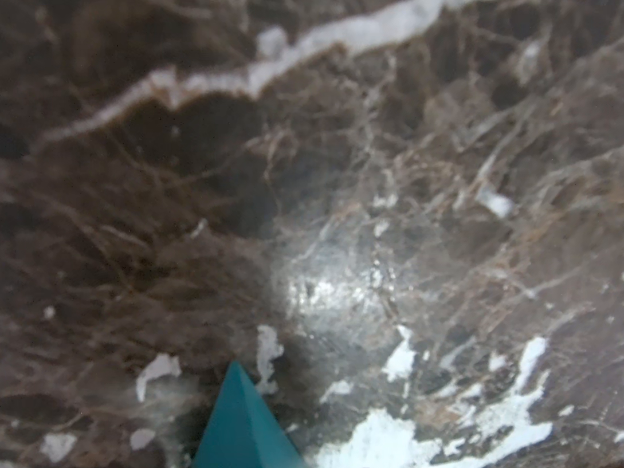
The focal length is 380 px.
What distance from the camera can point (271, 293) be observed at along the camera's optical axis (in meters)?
0.079

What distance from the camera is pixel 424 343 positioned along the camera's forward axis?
0.101 m

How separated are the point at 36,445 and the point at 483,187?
0.354 ft

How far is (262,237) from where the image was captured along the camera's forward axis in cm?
7.3

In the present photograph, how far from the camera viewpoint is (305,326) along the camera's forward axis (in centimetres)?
8.5

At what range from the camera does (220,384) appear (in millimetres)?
83

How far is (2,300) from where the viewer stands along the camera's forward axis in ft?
0.193

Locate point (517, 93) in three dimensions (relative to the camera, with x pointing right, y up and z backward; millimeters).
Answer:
(38, 24, -81)

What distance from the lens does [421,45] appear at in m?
0.070

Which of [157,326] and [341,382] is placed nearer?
[157,326]

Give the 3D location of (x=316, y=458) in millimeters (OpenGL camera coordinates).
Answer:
(1, -61, -106)

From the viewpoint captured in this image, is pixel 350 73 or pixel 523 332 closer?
pixel 350 73

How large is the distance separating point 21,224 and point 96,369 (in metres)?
0.031

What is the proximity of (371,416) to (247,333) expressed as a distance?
0.160 ft

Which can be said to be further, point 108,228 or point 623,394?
point 623,394

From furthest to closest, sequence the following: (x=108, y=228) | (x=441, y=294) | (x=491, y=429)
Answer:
(x=491, y=429) → (x=441, y=294) → (x=108, y=228)

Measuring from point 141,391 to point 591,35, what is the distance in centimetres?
10.9

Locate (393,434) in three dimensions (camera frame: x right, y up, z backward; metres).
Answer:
(0.024, -0.056, -0.114)

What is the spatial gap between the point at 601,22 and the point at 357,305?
0.066 metres

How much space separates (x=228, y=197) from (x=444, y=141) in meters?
0.042

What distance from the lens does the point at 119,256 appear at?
6.4cm

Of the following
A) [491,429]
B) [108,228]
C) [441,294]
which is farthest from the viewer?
[491,429]

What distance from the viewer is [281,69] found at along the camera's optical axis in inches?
2.48
